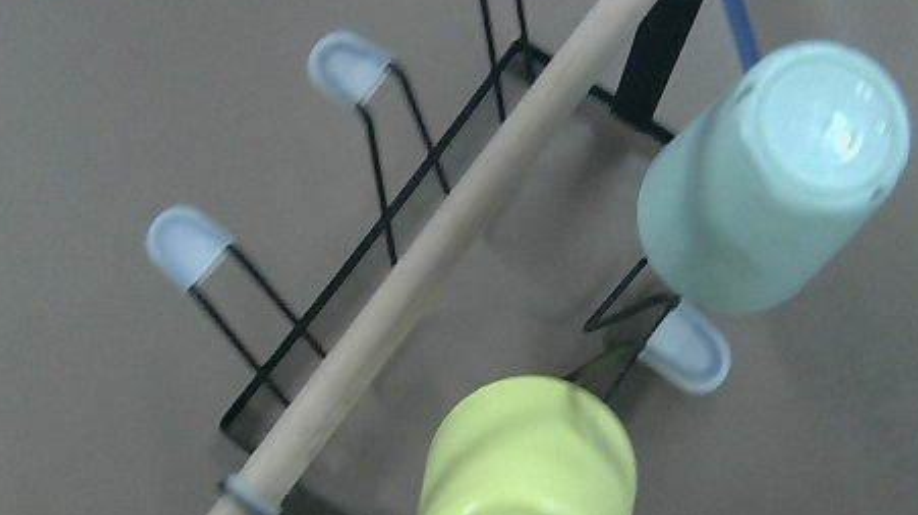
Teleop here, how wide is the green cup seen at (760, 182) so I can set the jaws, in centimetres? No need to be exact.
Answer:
5 cm
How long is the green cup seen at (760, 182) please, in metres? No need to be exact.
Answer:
0.09 m
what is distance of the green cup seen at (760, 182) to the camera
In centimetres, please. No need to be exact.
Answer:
26 cm
